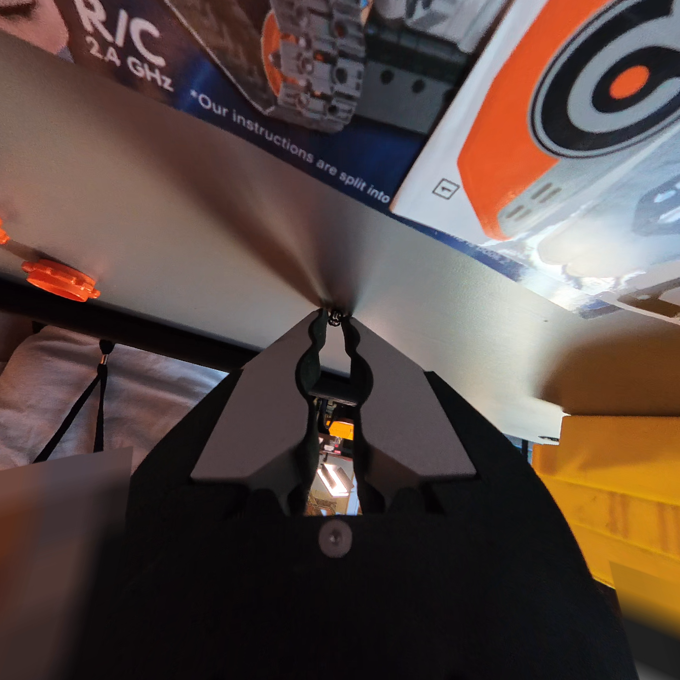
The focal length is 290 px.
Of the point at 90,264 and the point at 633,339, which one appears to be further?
the point at 90,264

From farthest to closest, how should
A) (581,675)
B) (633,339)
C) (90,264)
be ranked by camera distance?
(90,264)
(633,339)
(581,675)

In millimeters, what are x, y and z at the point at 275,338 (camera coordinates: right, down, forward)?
(-52, -2, 231)

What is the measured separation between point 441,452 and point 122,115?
11.4 cm

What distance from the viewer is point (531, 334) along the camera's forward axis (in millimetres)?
125

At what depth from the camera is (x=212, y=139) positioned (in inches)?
2.80

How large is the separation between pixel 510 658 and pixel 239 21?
0.10 metres

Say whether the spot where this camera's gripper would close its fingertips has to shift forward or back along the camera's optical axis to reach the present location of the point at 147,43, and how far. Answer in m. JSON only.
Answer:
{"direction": "back", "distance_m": 0.102}

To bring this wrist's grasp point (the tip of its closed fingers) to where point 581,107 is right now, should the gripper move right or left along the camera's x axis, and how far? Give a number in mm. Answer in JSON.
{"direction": "right", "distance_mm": 40}

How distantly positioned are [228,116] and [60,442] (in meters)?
0.54

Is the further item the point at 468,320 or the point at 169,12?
the point at 468,320

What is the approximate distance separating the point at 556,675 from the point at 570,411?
240mm

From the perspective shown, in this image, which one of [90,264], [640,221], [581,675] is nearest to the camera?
[581,675]

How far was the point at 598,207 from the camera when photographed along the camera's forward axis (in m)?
0.06

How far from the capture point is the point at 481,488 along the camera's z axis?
6.2 cm

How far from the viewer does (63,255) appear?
0.17m

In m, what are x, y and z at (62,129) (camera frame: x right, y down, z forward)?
(-0.077, -0.059, 0.079)

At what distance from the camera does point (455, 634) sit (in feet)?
0.13

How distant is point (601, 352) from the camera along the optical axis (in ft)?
0.41

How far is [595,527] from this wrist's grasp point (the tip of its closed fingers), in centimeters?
21.6

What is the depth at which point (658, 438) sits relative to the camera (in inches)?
6.84

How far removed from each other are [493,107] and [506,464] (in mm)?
72

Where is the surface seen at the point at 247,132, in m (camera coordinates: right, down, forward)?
(-0.021, -0.046, 0.064)

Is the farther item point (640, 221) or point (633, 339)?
point (633, 339)

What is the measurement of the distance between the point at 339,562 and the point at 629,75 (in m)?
0.09

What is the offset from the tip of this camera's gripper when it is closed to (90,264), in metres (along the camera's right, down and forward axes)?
(-0.151, -0.033, 0.021)

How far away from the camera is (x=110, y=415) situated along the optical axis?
1.378 feet
